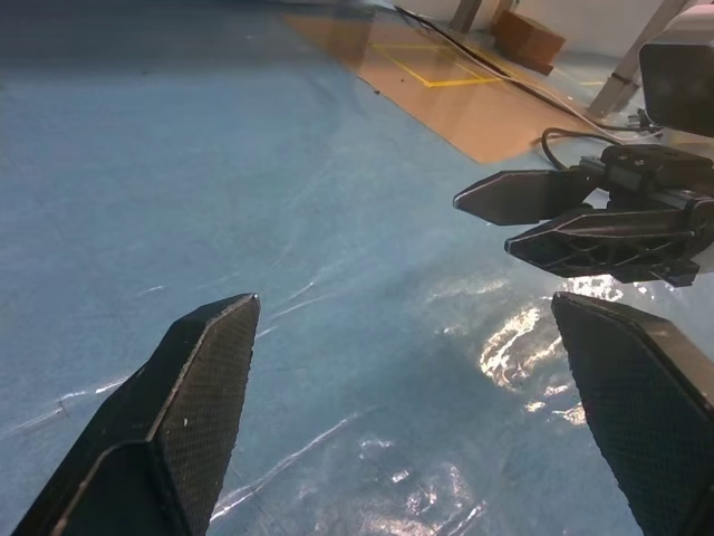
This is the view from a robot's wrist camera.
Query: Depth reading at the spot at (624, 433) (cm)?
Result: About 7.6 cm
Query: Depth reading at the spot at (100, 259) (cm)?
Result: About 21.2 cm
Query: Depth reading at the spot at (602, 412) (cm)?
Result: About 8.4 cm
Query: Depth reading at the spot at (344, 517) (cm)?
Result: About 16.2 cm
